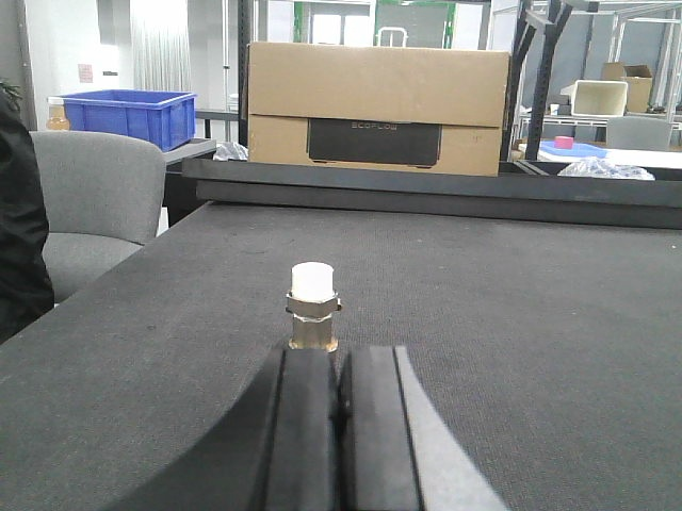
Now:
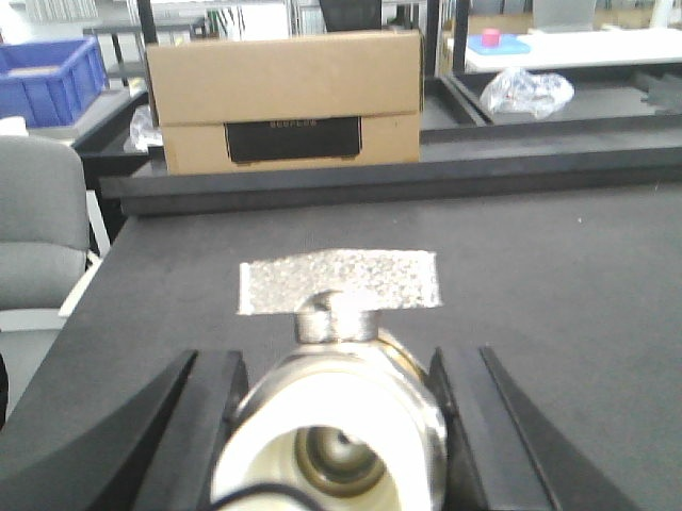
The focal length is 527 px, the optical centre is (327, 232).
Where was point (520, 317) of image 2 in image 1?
[611, 301]
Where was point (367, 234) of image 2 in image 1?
[437, 232]
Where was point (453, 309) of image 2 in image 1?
[532, 286]
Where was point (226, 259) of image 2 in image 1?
[291, 233]
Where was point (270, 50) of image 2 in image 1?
[361, 54]
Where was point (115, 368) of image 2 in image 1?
[169, 284]
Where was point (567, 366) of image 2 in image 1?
[670, 339]
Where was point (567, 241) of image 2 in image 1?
[661, 257]
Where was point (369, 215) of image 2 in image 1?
[440, 222]
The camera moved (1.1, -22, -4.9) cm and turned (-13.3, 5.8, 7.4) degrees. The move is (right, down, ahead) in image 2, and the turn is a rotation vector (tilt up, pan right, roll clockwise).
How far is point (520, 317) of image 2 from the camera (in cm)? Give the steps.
In image 1: (611, 301)
Lens distortion: small
Corrected for the turn = (611, 301) rotated by (13.3, -5.8, -7.4) degrees = (545, 146)
Disparity in y = 146 − 317 = -171 px
Pixels from centre = 146 − 232 = -86 px
Depth = (focal length × move down − pixels from centre × move ahead) ÷ disparity = (527 × (-22) − (-86) × (-4.9)) ÷ (-171) = (-11594 − 421.4) ÷ (-171) = -12015.4 ÷ (-171) = 70.3 cm
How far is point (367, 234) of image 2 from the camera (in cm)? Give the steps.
In image 1: (437, 232)
Lens distortion: small
Corrected for the turn = (437, 232) rotated by (13.3, -5.8, -7.4) degrees = (376, 98)
Disparity in y = 98 − 234 = -136 px
Pixels from centre = 98 − 232 = -134 px
Depth = (focal length × move down − pixels from centre × move ahead) ÷ disparity = (527 × (-22) − (-134) × (-4.9)) ÷ (-136) = (-11594 − 656.6) ÷ (-136) = -12250.6 ÷ (-136) = 90.1 cm
